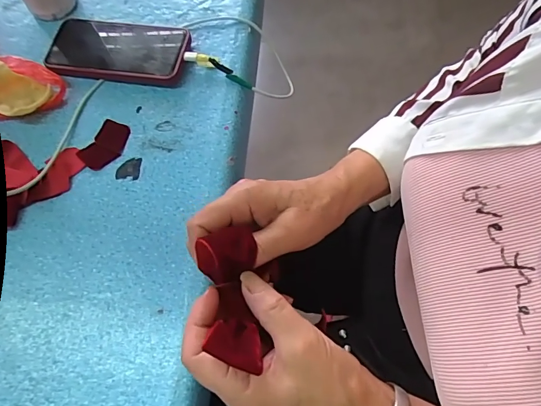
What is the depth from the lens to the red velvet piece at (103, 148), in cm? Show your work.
Edges: (124, 124), (86, 166)
True size parallel to the image plane ≈ 6.0 cm
Size in pixels = √((124 - 86)² + (166 - 124)²) = 57 px
Focal length ≈ 410 px
Distance = focal length · true size / size in pixels = 410 · 6.0 / 57 = 43.2 cm
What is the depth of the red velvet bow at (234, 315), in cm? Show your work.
Edges: (236, 225), (247, 372)
True size parallel to the image plane ≈ 9.7 cm
Size in pixels = √((247 - 236)² + (372 - 225)²) = 147 px
Distance = focal length · true size / size in pixels = 410 · 9.7 / 147 = 27.1 cm
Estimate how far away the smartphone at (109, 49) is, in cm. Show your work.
Edges: (49, 48), (183, 61)
True size parallel to the image plane ≈ 15.8 cm
Size in pixels = √((183 - 49)² + (61 - 48)²) = 135 px
Distance = focal length · true size / size in pixels = 410 · 15.8 / 135 = 48.0 cm
